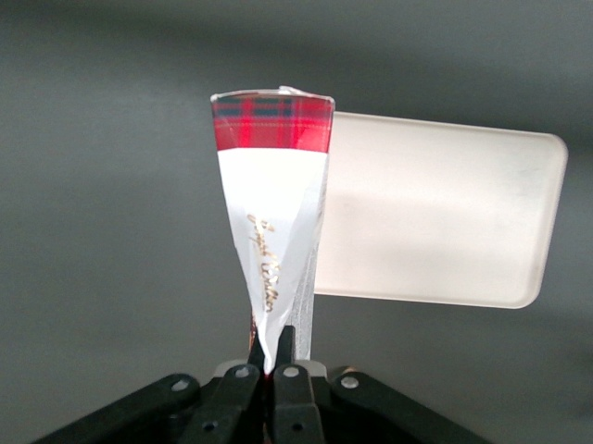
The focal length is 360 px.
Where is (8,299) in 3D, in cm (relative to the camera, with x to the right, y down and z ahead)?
(-44.1, 11.0, 54.3)

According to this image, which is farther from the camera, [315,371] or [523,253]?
[523,253]

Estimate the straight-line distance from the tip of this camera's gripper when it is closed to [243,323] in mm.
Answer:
411

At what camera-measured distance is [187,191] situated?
0.522 m

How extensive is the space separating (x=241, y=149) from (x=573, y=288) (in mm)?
628

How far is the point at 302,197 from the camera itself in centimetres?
13.3

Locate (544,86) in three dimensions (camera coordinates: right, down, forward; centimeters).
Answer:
(34.8, -20.0, 50.7)

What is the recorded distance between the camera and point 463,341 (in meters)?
0.566

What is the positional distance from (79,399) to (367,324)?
475 mm

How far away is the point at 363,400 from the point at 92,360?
0.598m

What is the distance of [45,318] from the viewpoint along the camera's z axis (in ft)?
1.801

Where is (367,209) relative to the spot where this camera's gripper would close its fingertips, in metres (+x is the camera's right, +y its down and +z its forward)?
(0.112, -0.078, 0.365)

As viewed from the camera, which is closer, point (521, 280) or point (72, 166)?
point (72, 166)

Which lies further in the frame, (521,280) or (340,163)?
(521,280)

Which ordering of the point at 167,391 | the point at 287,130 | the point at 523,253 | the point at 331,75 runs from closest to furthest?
the point at 167,391 → the point at 287,130 → the point at 331,75 → the point at 523,253

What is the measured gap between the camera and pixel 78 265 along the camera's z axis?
1.760 ft

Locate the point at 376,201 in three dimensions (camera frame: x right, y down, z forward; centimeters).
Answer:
(11.3, -3.8, 52.7)

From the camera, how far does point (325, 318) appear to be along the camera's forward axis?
55.7 cm

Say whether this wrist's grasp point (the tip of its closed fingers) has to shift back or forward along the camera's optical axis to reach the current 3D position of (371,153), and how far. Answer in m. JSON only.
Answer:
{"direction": "forward", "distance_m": 0.352}

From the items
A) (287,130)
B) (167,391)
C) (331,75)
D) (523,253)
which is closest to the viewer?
(167,391)

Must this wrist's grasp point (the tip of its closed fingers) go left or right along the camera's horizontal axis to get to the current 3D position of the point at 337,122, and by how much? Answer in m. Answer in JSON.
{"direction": "right", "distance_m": 0.067}

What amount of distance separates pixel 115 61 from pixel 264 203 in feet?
1.593

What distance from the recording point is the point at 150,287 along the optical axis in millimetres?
544

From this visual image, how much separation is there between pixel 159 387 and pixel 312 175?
87 mm

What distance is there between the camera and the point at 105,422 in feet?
0.304

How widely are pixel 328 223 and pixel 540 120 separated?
1.113 ft

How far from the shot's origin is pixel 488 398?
0.583 m
